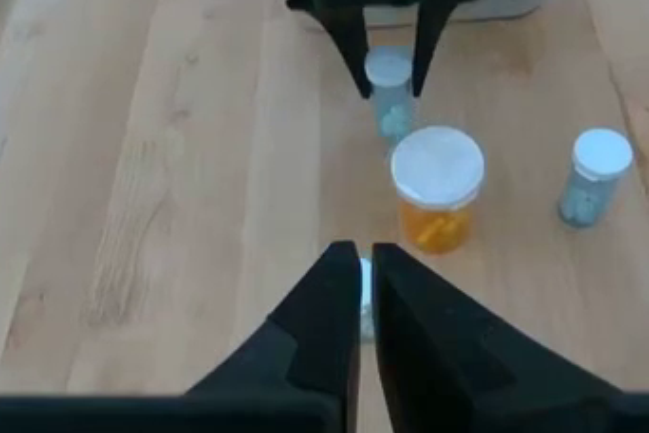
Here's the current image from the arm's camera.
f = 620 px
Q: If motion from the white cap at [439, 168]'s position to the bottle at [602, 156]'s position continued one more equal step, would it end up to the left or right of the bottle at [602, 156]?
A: right
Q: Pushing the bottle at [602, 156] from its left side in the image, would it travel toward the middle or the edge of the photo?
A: the edge
